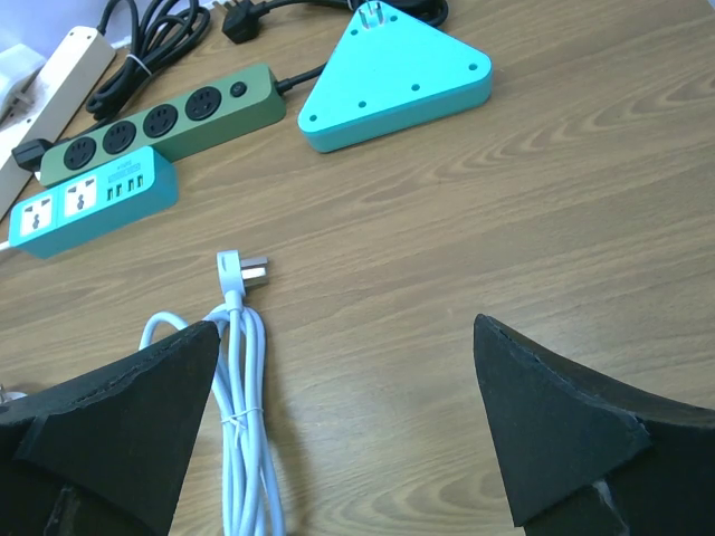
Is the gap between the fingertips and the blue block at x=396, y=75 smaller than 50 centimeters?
yep
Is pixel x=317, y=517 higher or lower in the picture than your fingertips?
lower
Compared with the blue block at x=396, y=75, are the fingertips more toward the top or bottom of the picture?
bottom
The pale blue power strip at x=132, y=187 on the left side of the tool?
yep
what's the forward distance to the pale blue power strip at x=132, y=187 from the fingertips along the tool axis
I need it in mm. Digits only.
224
